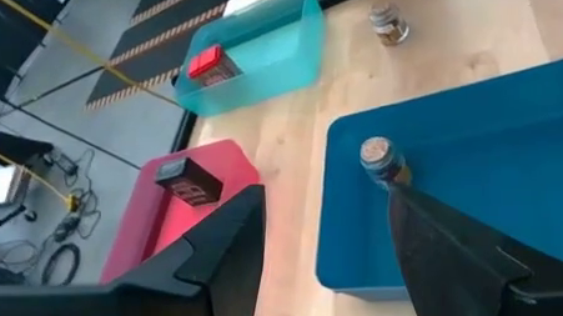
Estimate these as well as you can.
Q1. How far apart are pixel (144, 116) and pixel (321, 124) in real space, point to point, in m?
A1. 2.446 m

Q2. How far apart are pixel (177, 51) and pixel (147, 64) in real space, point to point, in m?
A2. 0.345 m

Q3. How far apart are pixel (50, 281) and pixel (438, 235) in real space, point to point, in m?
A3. 2.721 m

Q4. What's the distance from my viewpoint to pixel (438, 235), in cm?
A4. 7.7 cm

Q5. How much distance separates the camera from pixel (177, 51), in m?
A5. 3.010 m

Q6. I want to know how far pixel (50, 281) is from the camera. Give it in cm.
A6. 233.9 cm

